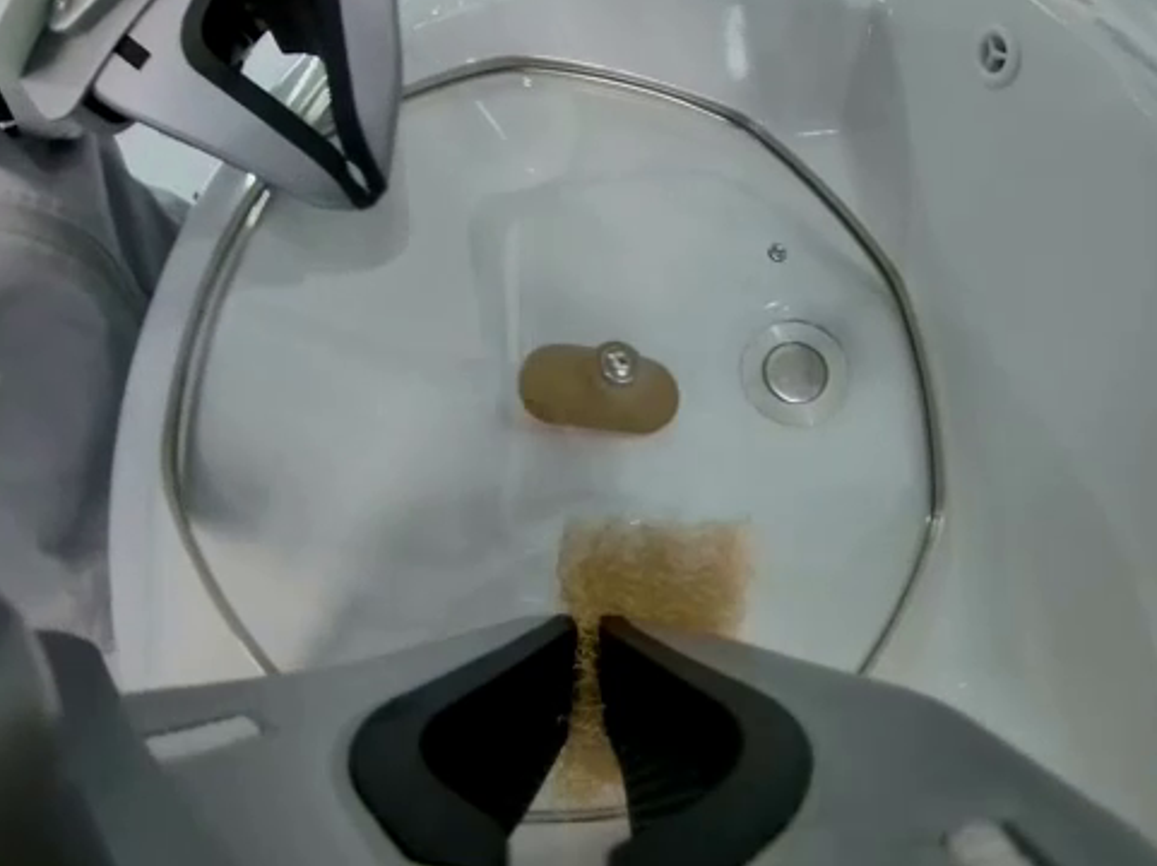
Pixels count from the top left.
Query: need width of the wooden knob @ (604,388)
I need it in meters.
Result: 0.036 m
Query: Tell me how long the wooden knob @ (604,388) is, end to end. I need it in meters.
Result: Approximately 0.070 m.
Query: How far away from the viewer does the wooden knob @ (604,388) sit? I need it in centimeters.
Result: Roughly 14.0 cm from the viewpoint.
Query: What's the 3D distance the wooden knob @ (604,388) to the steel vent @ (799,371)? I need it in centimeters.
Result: Estimated: 11.8 cm.
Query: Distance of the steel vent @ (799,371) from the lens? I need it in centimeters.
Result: Depth: 18.3 cm.
